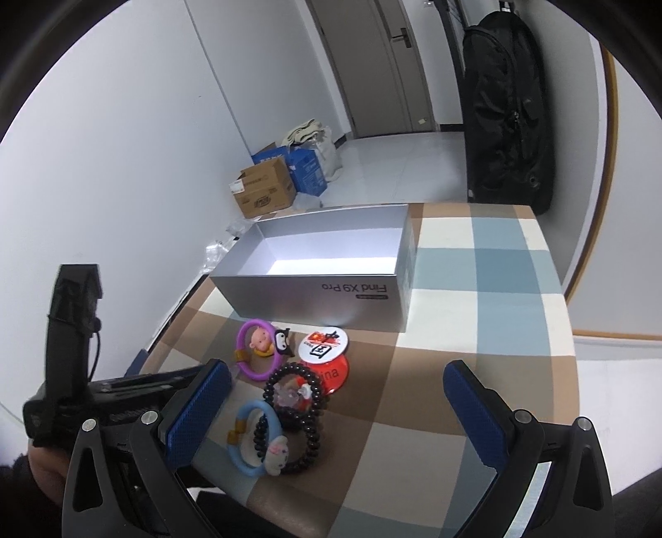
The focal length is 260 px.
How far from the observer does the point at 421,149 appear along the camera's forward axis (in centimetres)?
165.7

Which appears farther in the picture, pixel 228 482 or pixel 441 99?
pixel 441 99

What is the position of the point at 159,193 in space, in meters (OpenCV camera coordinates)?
(-0.745, -0.394, 0.819)

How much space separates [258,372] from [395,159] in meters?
1.771

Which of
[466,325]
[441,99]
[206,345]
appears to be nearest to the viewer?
[466,325]

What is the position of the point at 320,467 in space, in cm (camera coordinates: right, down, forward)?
(-1.2, 11.8, 13.8)

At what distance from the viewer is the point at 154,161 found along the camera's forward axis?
760mm

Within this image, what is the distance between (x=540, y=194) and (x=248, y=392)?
525 mm

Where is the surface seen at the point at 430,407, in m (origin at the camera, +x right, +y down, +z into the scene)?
(0.061, 0.079, 0.148)

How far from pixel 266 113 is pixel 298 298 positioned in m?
1.602

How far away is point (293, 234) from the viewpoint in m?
0.284

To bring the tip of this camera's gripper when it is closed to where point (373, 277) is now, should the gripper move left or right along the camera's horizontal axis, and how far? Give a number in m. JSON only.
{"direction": "right", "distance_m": 0.022}

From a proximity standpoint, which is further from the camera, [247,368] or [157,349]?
[157,349]

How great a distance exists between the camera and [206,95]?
0.877m

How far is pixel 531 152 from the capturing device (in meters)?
0.290

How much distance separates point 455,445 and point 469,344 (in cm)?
7.7

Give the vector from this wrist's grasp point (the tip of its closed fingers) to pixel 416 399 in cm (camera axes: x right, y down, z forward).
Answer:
(5.2, 3.9, 2.6)

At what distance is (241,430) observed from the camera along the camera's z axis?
0.531ft

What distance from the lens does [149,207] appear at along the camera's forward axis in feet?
2.591

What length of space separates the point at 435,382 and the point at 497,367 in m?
0.048

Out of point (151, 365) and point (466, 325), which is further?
point (151, 365)

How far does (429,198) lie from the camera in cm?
112.5

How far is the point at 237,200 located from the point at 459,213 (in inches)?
43.77

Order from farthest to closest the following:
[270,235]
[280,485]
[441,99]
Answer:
[441,99] > [270,235] > [280,485]

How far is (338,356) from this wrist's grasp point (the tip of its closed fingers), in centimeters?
6.4

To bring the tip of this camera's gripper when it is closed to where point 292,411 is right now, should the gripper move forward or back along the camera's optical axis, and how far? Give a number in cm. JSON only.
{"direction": "forward", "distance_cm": 2.7}

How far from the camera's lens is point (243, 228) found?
115.5 centimetres
